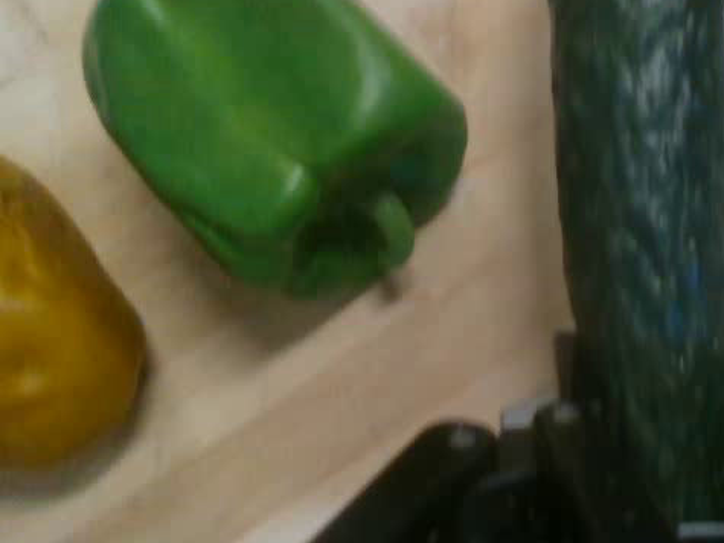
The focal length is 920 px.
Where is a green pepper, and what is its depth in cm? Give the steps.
Location: (267, 113)
Endpoints: (172, 210), (366, 11)
Apparent size = sqrt((366 - 172)^2 + (210 - 11)^2) = 278 px
Actual size: about 5.7 cm
Depth = focal length * actual size / apparent size = 920 * 5.7 / 278 = 18.9 cm
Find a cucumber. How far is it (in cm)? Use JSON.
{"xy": [643, 167], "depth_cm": 15.8}
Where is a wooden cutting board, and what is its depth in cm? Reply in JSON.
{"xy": [474, 336], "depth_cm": 24.1}
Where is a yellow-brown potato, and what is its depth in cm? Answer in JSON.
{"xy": [54, 336], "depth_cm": 20.5}
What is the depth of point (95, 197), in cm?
25.3
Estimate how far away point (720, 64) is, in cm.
16.4
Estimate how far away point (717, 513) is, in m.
0.160
